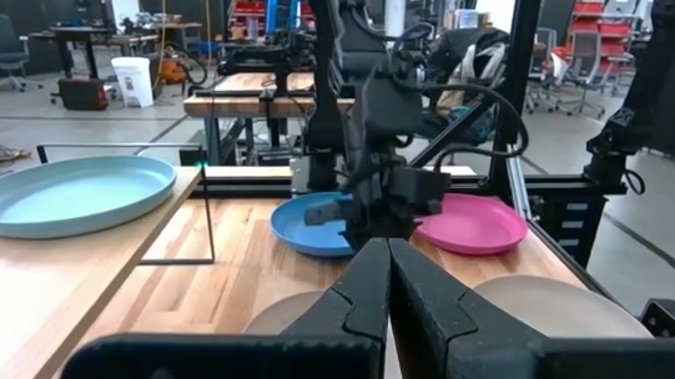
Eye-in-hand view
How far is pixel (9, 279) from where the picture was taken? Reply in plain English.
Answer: I'd say 31.3 centimetres.
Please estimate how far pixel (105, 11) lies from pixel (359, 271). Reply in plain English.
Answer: Best guess: 571.4 centimetres.
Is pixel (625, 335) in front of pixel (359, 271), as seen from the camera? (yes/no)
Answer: no
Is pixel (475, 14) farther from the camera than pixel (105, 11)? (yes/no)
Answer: no
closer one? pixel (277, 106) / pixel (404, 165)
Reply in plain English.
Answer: Pretty sure it's pixel (404, 165).
